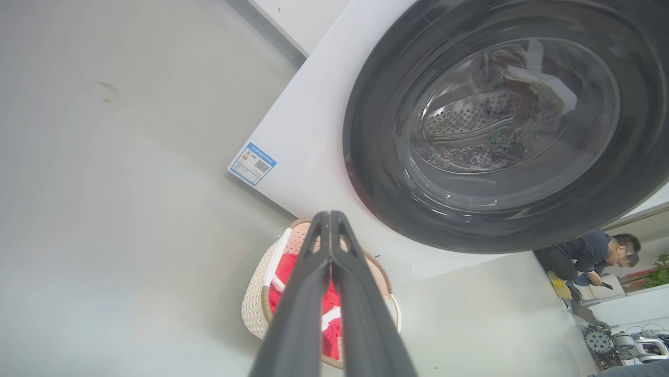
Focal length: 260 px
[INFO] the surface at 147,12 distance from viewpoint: 0.692 meters
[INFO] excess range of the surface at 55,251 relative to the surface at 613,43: 0.086 meters
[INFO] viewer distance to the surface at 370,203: 0.511 meters
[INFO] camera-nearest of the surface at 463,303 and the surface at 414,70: The surface at 414,70
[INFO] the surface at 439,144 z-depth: 0.461 meters
